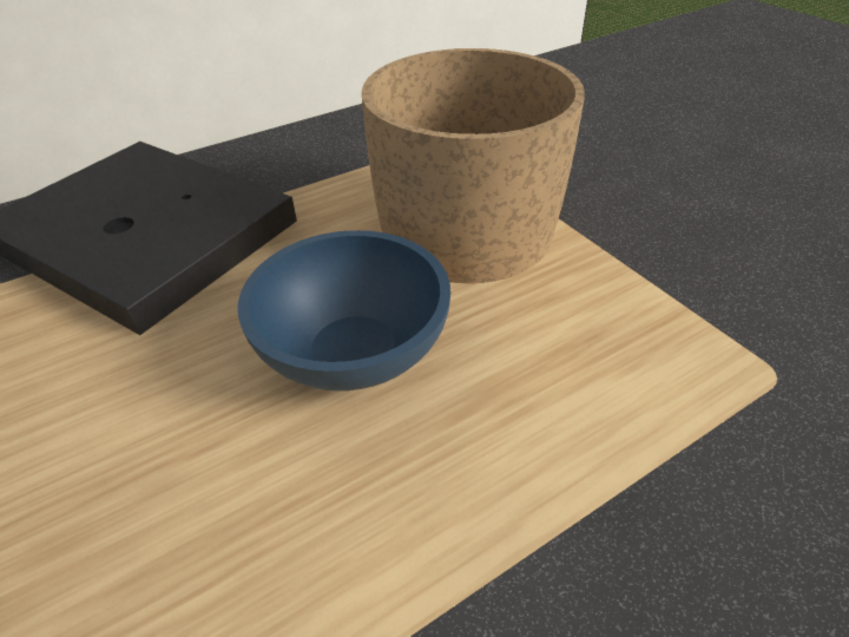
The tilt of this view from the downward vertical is 46 deg.
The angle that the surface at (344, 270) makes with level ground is 58 deg.
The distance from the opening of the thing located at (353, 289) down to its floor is 3.5 centimetres.
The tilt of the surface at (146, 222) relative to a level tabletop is 0 deg.
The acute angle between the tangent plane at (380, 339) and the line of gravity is 90 deg.
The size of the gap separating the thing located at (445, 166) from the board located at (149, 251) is 5.4 centimetres.
